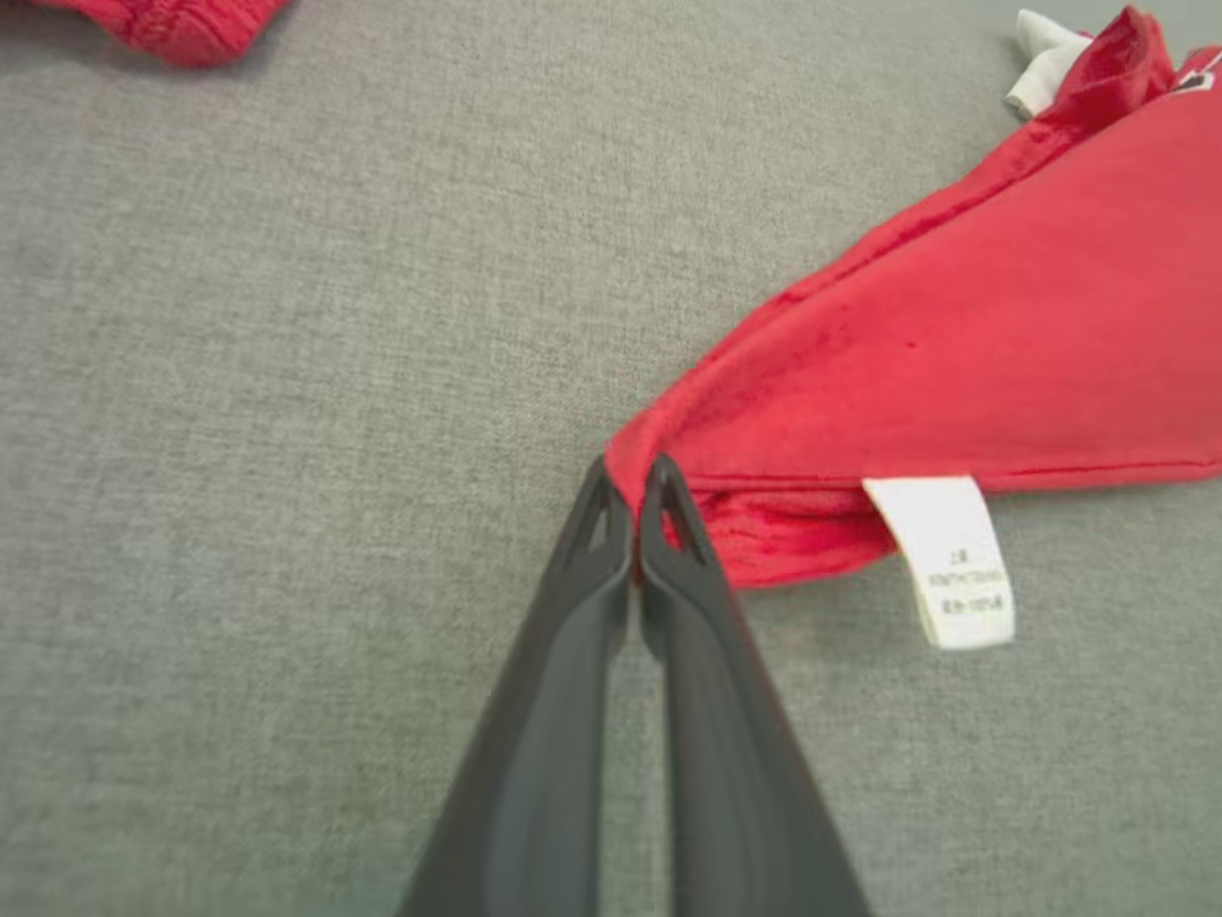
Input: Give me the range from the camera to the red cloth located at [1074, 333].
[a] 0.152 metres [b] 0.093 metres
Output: a
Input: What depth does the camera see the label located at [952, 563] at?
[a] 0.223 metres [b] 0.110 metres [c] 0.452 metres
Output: b
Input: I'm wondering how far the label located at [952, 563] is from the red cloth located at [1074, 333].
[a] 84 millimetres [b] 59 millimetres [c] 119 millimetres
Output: a
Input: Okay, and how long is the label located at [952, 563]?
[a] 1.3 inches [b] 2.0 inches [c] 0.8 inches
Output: a
